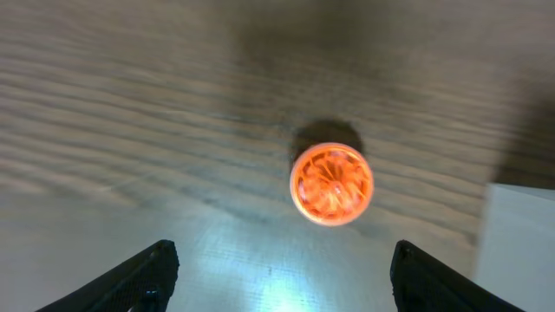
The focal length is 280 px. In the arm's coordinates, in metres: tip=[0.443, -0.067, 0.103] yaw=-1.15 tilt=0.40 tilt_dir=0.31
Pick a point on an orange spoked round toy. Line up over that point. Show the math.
Orange spoked round toy: at (332, 180)
Where the gripper would land: (271, 196)
Offset right in the picture ≈ 0.037 m
Offset up in the picture ≈ 0.015 m
Picture right, in the arm's axes = (cos(yaw), sin(yaw)) = (cos(-1.15), sin(-1.15)) = (0.408, -0.913)
Picture up, in the arm's axes = (-sin(yaw), cos(yaw)) = (0.913, 0.408)
Move = offset right × picture right + offset up × picture up = 0.037 × (0.408, -0.913) + 0.015 × (0.913, 0.408) = (0.029, -0.028) m
Goal = tip + move = (0.443, -0.067) + (0.029, -0.028) = (0.472, -0.095) m
Distance to move = √(0.029² + (-0.028)²) = 0.040 m
Lined up before the move (within 0.02 m)? 0.040 ≥ 0.02, so no
